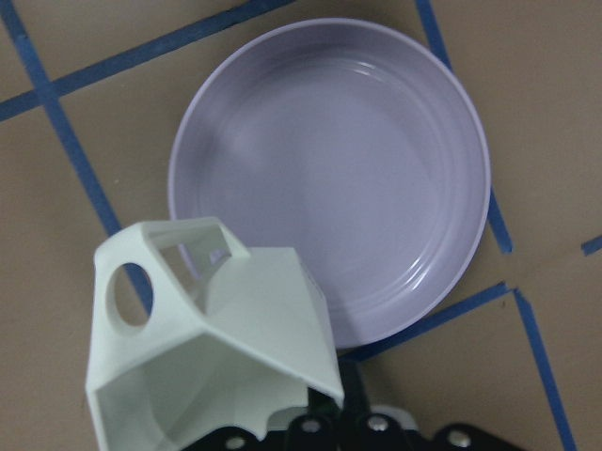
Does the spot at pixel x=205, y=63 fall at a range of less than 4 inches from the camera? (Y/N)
N.
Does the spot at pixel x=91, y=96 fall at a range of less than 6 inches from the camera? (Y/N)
N.
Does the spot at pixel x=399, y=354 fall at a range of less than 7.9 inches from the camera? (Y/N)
N.
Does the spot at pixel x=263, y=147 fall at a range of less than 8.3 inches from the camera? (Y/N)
N.
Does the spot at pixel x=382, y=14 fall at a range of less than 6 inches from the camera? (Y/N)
N.
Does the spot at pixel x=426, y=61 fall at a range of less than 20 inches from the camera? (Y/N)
Y.
